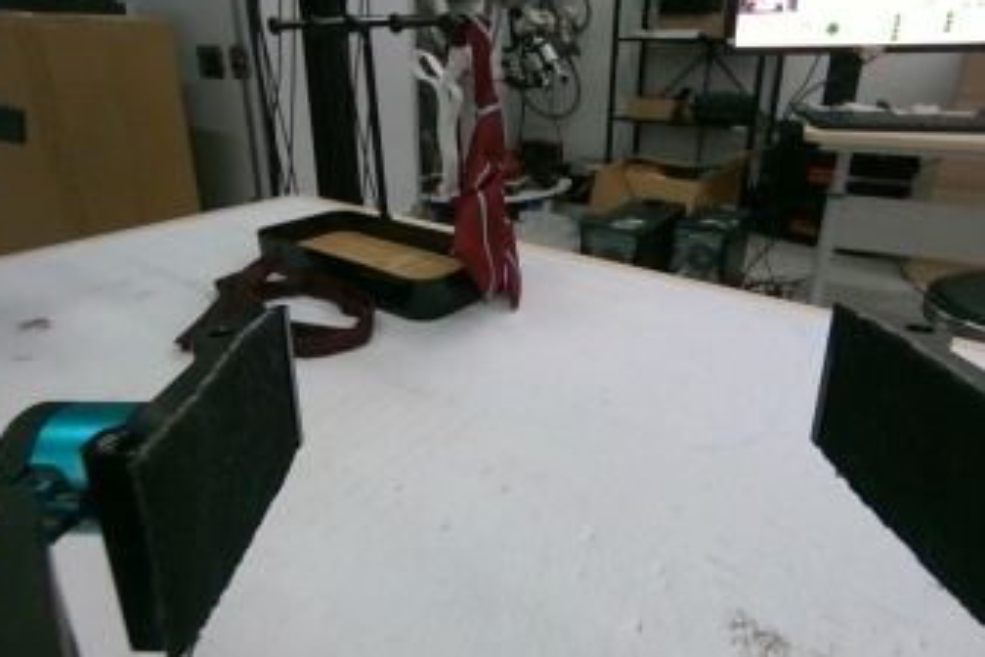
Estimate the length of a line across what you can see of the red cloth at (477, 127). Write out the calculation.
Real span ~ 16.9 cm
Edge pixels: (469, 19), (490, 294)
Span in the image = sqrt((490 - 469)**2 + (294 - 19)**2) = 276 px
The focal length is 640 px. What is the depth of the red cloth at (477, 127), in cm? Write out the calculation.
Distance from the camera = focal length * real span / span in the image = 640 * 16.9 / 276 = 39.2 cm
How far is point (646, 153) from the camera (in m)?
3.367
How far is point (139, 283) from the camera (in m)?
0.497
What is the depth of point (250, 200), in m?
2.280
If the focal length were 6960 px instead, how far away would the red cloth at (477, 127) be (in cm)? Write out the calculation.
Distance from the camera = focal length * real span / span in the image = 6960 * 16.9 / 276 = 426.2 cm
